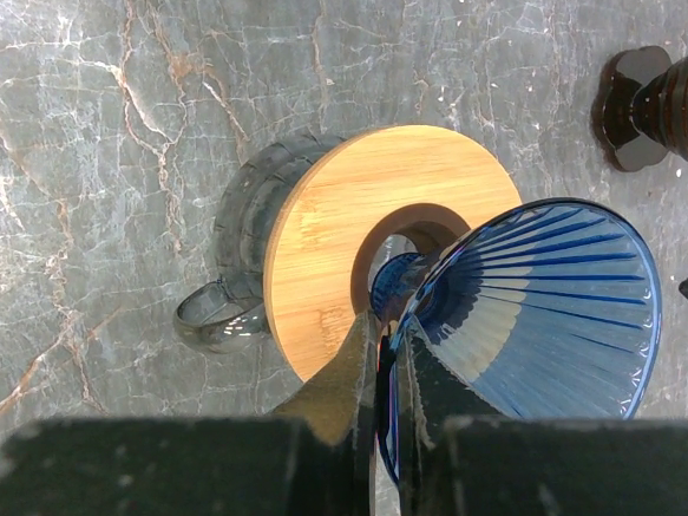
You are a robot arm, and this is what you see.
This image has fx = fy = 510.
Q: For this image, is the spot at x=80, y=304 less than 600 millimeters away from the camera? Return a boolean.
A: True
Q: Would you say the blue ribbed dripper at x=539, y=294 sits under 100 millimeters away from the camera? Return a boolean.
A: False
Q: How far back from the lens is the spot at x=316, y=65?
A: Approx. 281 millimeters
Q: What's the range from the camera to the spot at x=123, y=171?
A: Approx. 253 millimeters
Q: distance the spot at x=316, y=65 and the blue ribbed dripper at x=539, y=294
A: Approx. 184 millimeters
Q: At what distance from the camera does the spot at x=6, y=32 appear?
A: Approx. 226 millimeters
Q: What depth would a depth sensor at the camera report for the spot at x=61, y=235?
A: Approx. 247 millimeters
